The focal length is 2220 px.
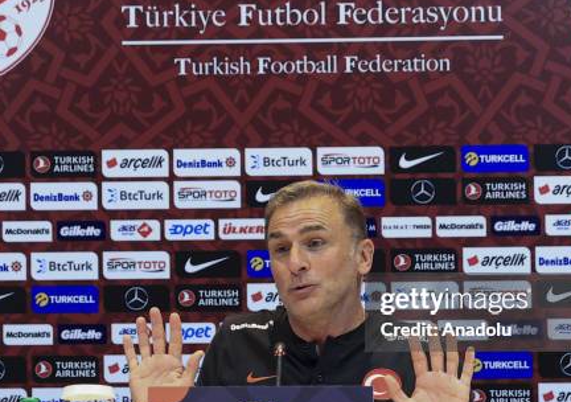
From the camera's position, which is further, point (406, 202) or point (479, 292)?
point (406, 202)

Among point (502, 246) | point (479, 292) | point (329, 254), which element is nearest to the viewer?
point (479, 292)

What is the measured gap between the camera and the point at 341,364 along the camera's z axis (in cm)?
561

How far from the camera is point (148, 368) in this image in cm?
516

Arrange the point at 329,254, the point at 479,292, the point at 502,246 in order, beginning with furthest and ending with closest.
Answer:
the point at 502,246, the point at 329,254, the point at 479,292

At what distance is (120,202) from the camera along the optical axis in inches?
361

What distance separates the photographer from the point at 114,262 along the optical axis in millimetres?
9165

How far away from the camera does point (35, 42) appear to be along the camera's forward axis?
9.39m

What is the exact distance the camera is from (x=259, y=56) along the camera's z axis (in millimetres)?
9263

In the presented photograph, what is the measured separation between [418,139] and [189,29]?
3.49 feet

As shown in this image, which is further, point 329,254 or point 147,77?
point 147,77

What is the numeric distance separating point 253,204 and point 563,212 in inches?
50.1

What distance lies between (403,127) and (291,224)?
3451 mm

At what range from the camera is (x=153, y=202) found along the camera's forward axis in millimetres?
9174

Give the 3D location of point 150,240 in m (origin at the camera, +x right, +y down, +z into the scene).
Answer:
(-0.56, 0.16, 9.16)

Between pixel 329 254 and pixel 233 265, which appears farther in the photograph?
pixel 233 265

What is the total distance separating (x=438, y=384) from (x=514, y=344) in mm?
251

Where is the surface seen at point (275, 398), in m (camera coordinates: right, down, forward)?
(-0.02, 0.34, 3.85)

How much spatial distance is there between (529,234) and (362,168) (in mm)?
732

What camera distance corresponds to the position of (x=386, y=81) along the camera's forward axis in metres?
9.18

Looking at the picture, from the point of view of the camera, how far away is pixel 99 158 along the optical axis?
921 cm

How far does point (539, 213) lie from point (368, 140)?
2.50 ft

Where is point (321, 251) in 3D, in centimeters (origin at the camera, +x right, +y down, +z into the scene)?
(9, 13, 575)
